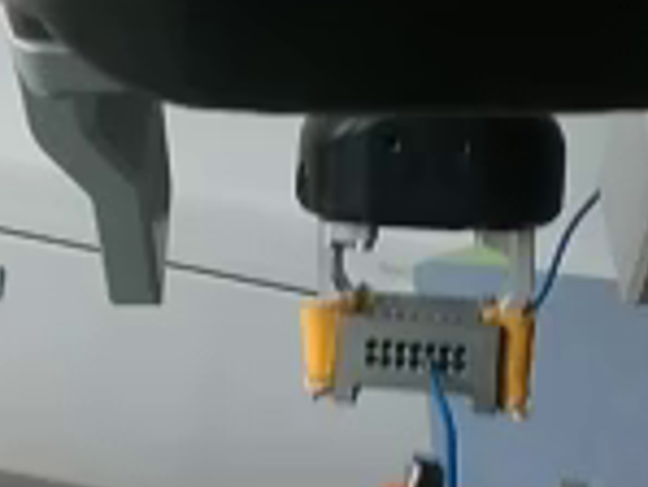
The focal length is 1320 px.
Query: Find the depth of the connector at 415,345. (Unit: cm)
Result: 36.4 cm
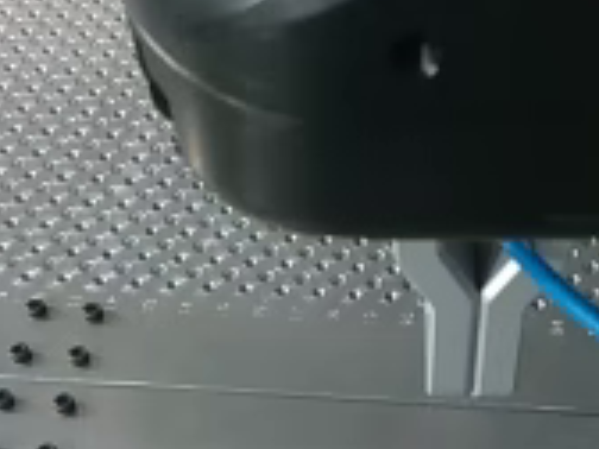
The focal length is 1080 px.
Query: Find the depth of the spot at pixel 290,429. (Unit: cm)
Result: 52.5 cm
